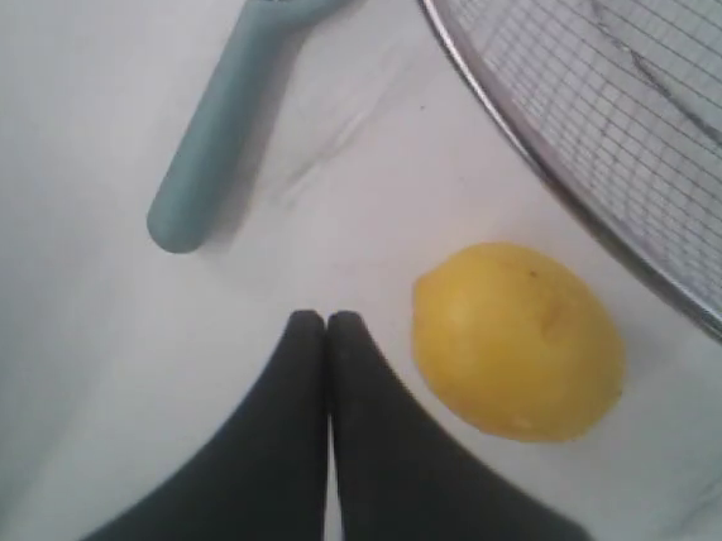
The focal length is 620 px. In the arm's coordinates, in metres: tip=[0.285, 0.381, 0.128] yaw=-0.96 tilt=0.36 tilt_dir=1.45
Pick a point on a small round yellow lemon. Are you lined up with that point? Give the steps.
Small round yellow lemon: at (517, 348)
Where the gripper would land: (397, 269)
Error right in the picture ≈ 0.039 m
Error up in the picture ≈ -0.008 m
Picture right, in the arm's axes = (cos(yaw), sin(yaw)) = (cos(-0.96), sin(-0.96)) = (0.574, -0.819)
Picture up, in the arm's axes = (-sin(yaw), cos(yaw)) = (0.819, 0.574)
Move = error right × picture right + error up × picture up = 0.039 × (0.574, -0.819) + (-0.008) × (0.819, 0.574) = (0.016, -0.037) m
New position = tip + move = (0.285, 0.381) + (0.016, -0.037) = (0.301, 0.344) m
Distance to move = √(0.016² + (-0.037)²) = 0.040 m
Lined up (within 0.02 m)? 0.040 ≥ 0.02, so no
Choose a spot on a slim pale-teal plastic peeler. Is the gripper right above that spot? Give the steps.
Slim pale-teal plastic peeler: at (197, 180)
Where the gripper would land: (397, 269)
Error right in the picture ≈ -0.071 m
Error up in the picture ≈ 0.031 m
Picture right, in the arm's axes = (cos(yaw), sin(yaw)) = (cos(-0.96), sin(-0.96)) = (0.574, -0.819)
Picture up, in the arm's axes = (-sin(yaw), cos(yaw)) = (0.819, 0.574)
Move = error right × picture right + error up × picture up = -0.071 × (0.574, -0.819) + 0.031 × (0.819, 0.574) = (-0.015, 0.076) m
New position = tip + move = (0.285, 0.381) + (-0.015, 0.076) = (0.270, 0.457) m
Distance to move = √((-0.015)² + 0.076²) = 0.077 m
Lined up (within 0.02 m)? 0.077 ≥ 0.02, so no
